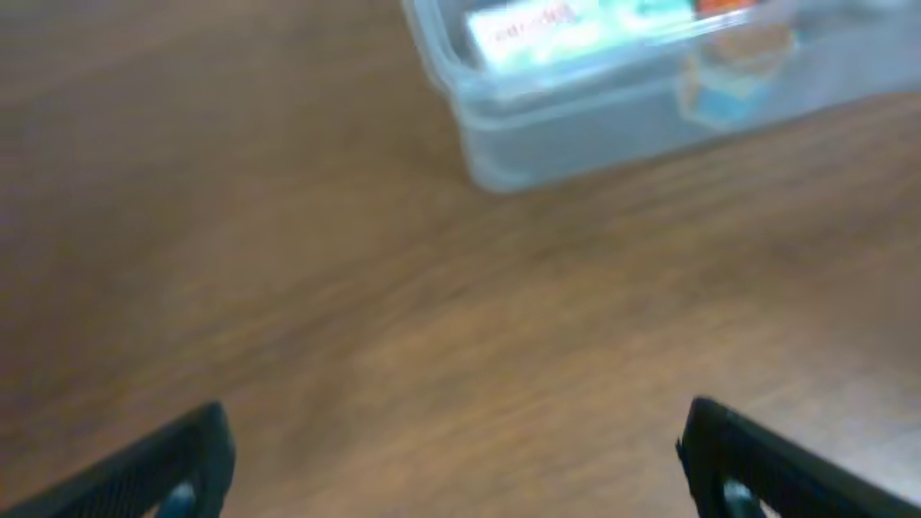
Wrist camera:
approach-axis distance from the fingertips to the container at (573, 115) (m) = 0.149
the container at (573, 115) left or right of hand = right
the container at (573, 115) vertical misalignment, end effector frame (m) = up by 0.038
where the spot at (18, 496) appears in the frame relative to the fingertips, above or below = below
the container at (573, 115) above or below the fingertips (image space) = above
